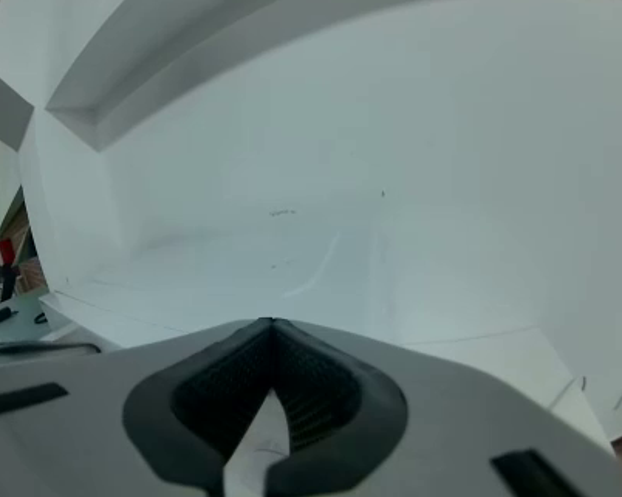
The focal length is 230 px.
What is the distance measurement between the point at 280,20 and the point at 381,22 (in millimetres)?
173

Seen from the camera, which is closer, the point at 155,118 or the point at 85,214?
the point at 155,118

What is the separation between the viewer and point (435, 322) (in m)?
0.399

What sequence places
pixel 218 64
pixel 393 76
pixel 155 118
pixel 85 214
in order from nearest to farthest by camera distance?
pixel 393 76, pixel 218 64, pixel 155 118, pixel 85 214

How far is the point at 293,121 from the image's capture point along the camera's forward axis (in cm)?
34.7

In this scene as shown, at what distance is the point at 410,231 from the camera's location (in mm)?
361

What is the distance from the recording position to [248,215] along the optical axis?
1.410 ft

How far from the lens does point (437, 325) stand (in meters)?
0.401

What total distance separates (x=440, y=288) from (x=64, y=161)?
37.41 inches

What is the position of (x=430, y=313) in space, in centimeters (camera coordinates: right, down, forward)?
(20.8, 11.7, 39.6)

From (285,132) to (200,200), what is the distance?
0.773 feet

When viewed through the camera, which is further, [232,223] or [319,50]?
[232,223]

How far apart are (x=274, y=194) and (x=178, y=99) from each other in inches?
12.02

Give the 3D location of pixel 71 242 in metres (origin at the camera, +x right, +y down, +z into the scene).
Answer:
(-0.652, 0.016, 0.458)

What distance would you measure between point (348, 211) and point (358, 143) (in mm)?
109

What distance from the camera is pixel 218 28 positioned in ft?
1.001

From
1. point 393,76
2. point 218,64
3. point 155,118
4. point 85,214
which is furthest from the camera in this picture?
point 85,214

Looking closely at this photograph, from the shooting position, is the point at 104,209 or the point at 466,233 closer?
the point at 466,233

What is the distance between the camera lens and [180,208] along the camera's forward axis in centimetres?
47.4

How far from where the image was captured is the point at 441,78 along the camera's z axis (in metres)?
0.268

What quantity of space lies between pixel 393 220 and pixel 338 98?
0.694ft

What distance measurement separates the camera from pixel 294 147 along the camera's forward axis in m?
0.362

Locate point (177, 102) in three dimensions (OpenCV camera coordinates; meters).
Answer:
(-0.285, -0.306, 0.386)
